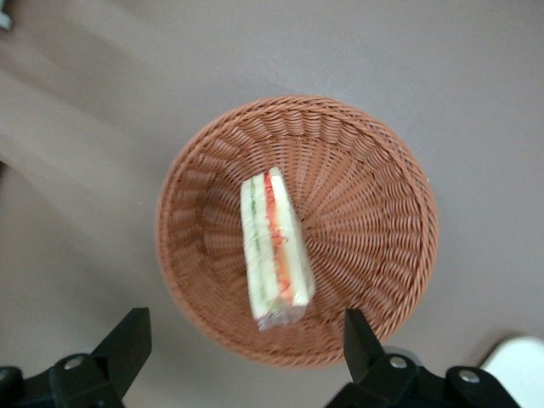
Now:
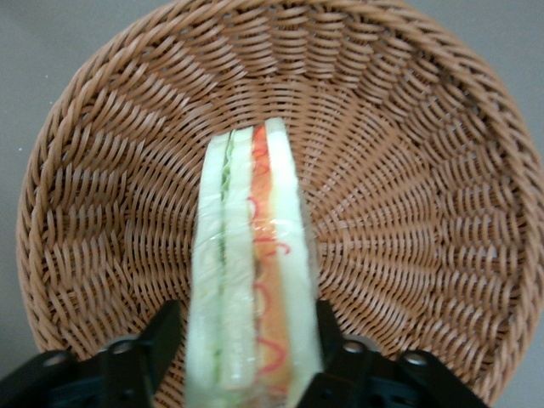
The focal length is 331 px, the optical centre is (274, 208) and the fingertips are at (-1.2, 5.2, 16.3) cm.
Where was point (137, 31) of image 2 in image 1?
[214, 126]
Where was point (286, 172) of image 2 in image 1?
[282, 199]
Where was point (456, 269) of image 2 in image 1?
[396, 232]
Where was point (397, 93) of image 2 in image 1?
[341, 138]
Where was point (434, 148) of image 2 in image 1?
[370, 164]
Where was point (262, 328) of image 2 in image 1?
[279, 275]
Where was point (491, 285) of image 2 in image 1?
[412, 239]
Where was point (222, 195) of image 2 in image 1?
[253, 217]
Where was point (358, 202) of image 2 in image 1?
[330, 203]
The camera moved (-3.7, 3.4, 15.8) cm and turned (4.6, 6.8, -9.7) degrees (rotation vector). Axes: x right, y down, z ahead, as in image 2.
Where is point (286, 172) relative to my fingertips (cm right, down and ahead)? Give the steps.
Same point in image 1: (282, 199)
Lens distortion: small
With the camera's turn undone = (282, 199) rotated by (-4.6, -6.8, 9.7) degrees = (242, 224)
Disparity in y = 224 - 172 = 52 px
Pixels from centre = 224 - 208 = 16 px
Depth = (focal length × move down - pixels from centre × move ahead) / disparity = (331 × 3.4 - 16 × 15.8) / 52 = (1125.4 - 252.8) / 52 = 872.6 / 52 = 16.8 cm
Right of the camera = (x - centre x) × depth / focal length = (286 - 274) × 16.8 / 331 = 0.6 cm
Down from the camera = (y - centre y) × depth / focal length = (172 - 208) × 16.8 / 331 = -1.8 cm
Offset = (right, down, depth) - fingertips = (0.6, -1.8, 16.8) - (-1.2, 5.2, 16.3) = (1.8, -7.0, 0.5) cm
If I closed now, would that point be between the fingertips? no
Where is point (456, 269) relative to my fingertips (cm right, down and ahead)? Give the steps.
Same point in image 1: (396, 232)
Lens distortion: small
With the camera's turn undone = (396, 232) rotated by (-4.6, -6.8, 9.7) degrees = (347, 274)
Disparity in x = 347 - 456 = -109 px
Pixels from centre = 347 - 274 = 73 px
Depth = (focal length × move right - pixels from centre × move ahead) / disparity = (331 × (-3.7) - 73 × 15.8) / (-109) = (-1224.7 - 1153.4) / (-109) = -2378.1 / (-109) = 21.8 cm
Right of the camera ≈ 12.2 cm
Down from the camera ≈ 4.1 cm
Offset = (right, down, depth) - fingertips = (12.2, 4.1, 21.8) - (-1.2, 5.2, 16.3) = (13.4, -1.1, 5.5) cm
If I closed now, would that point be between the fingertips? no
